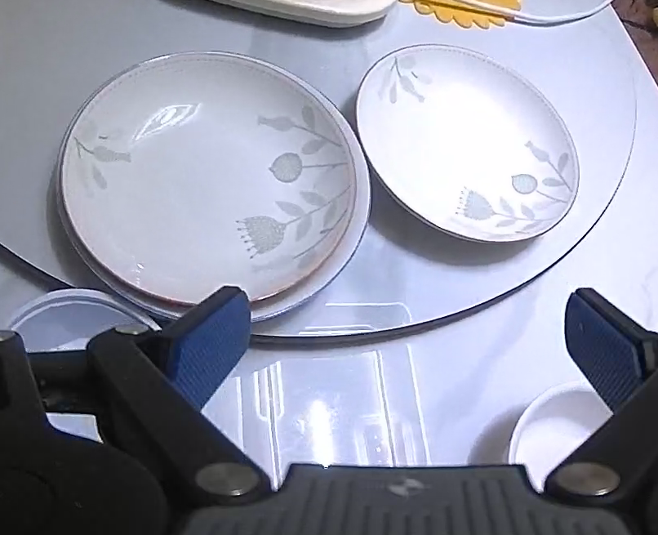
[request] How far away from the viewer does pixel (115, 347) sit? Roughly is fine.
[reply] ~99 mm
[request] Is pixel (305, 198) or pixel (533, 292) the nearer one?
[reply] pixel (305, 198)
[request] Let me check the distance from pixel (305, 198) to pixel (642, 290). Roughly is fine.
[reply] ~310 mm
